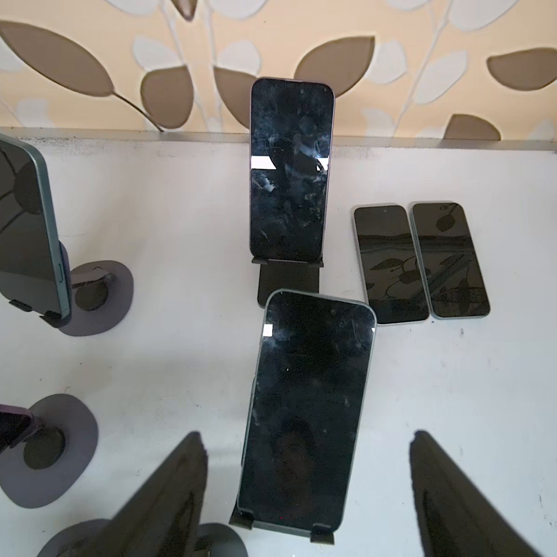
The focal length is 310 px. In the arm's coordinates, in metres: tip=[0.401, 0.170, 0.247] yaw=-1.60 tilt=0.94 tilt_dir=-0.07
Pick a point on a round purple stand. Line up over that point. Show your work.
Round purple stand: at (33, 488)
Going straight down, the gripper lands at: (293, 442)
Gap right in the picture ≈ -0.228 m
Gap up in the picture ≈ -0.035 m
Picture right, in the arm's axes = (cos(yaw), sin(yaw)) = (cos(-1.60), sin(-1.60)) = (-0.029, -1.000)
Picture up, in the arm's axes = (-sin(yaw), cos(yaw)) = (1.000, -0.029)
Move = gap right * picture right + gap up * picture up = -0.228 * (-0.029, -1.000) + (-0.035) * (1.000, -0.029) = (-0.028, 0.229) m
Goal = tip + move = (0.401, 0.170) + (-0.028, 0.229) = (0.373, 0.399) m
Distance to move = sqrt((-0.028)^2 + 0.229^2) = 0.231 m
Lined up to begin with (within 0.02 m)? 0.231 >= 0.02, so no
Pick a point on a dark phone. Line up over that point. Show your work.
Dark phone: at (388, 260)
Going straight down, the gripper lands at: (293, 442)
Gap right in the picture ≈ 0.116 m
Gap up in the picture ≈ 0.184 m
Picture right, in the arm's axes = (cos(yaw), sin(yaw)) = (cos(-1.60), sin(-1.60)) = (-0.029, -1.000)
Picture up, in the arm's axes = (-sin(yaw), cos(yaw)) = (1.000, -0.029)
Move = gap right * picture right + gap up * picture up = 0.116 * (-0.029, -1.000) + 0.184 * (1.000, -0.029) = (0.181, -0.121) m
Goal = tip + move = (0.401, 0.170) + (0.181, -0.121) = (0.582, 0.049) m
Distance to move = sqrt(0.181^2 + (-0.121)^2) = 0.218 m
Lined up to begin with (within 0.02 m)? 0.218 >= 0.02, so no
